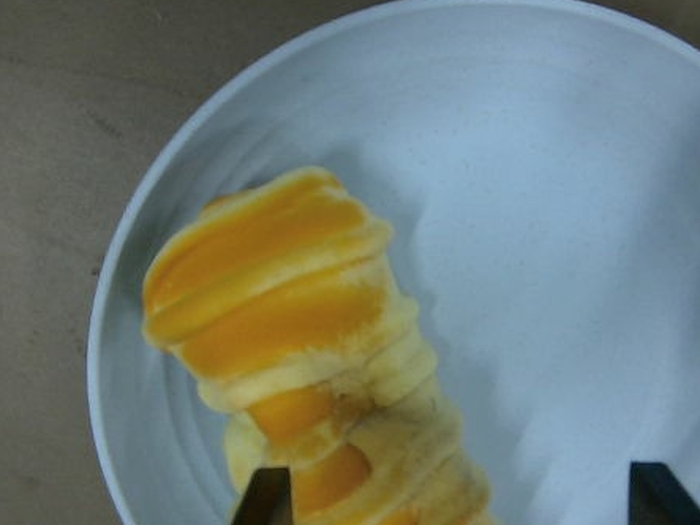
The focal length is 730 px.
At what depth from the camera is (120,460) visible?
7.79 inches

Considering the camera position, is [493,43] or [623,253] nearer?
[493,43]

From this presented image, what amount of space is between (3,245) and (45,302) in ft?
0.063

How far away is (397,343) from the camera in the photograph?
17.8cm

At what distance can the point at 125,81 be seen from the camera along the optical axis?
19.8 centimetres

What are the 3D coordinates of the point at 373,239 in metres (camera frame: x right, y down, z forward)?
(0.006, -0.006, 0.179)

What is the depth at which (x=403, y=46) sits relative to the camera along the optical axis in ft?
0.586

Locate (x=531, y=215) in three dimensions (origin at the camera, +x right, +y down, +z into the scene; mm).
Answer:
(51, -13, 202)

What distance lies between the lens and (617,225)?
0.202 m

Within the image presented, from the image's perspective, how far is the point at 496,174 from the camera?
20.0 centimetres

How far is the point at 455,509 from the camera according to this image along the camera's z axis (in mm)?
181

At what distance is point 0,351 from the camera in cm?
21.7

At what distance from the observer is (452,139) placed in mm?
197

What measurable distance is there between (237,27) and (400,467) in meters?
0.119

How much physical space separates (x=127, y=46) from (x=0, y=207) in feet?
0.186

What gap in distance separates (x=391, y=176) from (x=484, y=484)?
85 millimetres

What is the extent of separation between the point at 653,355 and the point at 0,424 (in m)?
0.192

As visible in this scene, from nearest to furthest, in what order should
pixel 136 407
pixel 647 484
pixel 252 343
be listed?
1. pixel 647 484
2. pixel 252 343
3. pixel 136 407

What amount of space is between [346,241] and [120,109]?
0.075m

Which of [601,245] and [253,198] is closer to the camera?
[253,198]

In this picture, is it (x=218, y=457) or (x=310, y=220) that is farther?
(x=218, y=457)

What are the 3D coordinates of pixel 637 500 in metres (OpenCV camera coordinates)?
(0.057, 0.047, 0.143)

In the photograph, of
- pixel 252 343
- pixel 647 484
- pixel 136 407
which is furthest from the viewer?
pixel 136 407
